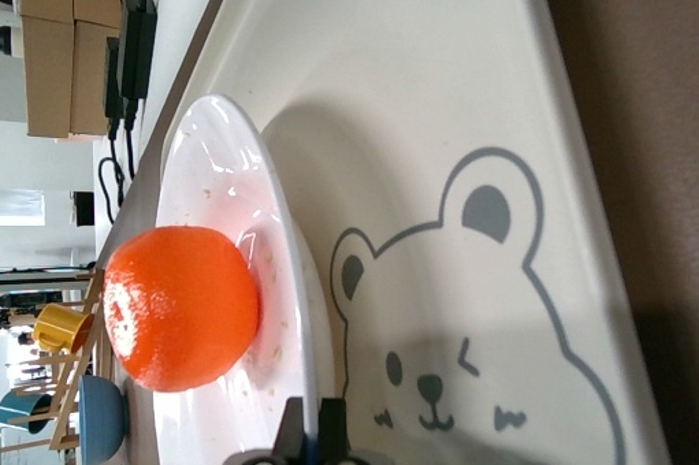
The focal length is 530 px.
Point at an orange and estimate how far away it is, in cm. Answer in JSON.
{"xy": [179, 294], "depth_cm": 22.5}
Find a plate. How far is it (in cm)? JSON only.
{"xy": [219, 185], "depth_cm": 26.0}
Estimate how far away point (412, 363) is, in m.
0.163
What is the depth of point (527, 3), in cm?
11.8
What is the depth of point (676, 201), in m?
0.095
